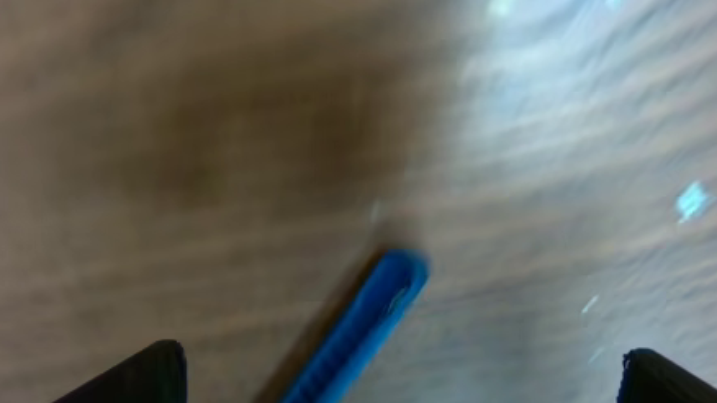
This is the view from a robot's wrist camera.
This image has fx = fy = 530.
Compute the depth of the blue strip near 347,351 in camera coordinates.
5.5 in.

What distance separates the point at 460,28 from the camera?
4.6 in.

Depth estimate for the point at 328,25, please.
4.8 in.

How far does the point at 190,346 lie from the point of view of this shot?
5.8 in.

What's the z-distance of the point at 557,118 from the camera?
4.7 in.

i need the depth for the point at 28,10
5.1 in.

